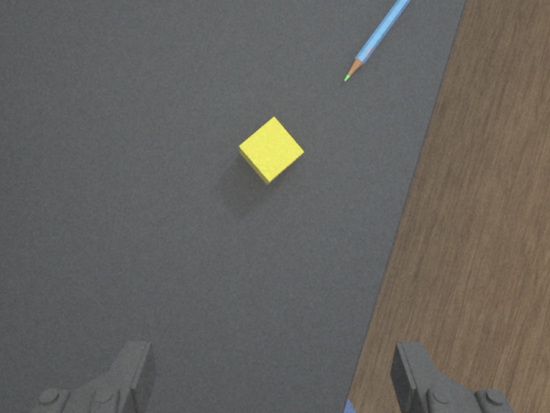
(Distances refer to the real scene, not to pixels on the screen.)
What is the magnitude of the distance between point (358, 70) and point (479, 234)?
1.570 ft

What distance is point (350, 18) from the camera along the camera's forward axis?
0.274 meters

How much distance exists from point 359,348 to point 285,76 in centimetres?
18.7

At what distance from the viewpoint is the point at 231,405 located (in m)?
0.265

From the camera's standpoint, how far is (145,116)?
26.5cm

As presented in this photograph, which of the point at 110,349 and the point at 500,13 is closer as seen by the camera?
the point at 110,349

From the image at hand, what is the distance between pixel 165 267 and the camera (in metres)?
0.264

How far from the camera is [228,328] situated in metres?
0.266

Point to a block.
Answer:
(270, 151)

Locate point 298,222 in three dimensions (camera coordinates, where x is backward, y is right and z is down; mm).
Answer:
(-270, 16, 10)

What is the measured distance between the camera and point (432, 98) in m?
0.277

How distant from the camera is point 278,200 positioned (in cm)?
26.9

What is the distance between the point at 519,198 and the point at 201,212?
0.501 meters

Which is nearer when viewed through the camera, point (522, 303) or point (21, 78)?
point (21, 78)

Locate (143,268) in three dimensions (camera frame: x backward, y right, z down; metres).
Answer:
(-0.263, -0.084, 0.039)

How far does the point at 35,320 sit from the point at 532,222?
1.845 feet

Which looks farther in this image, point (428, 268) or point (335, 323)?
point (428, 268)

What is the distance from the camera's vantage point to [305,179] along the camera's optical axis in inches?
10.65

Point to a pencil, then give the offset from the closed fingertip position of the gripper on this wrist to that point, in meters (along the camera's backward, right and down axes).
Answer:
[377,35], offset (-0.130, 0.068, -0.163)
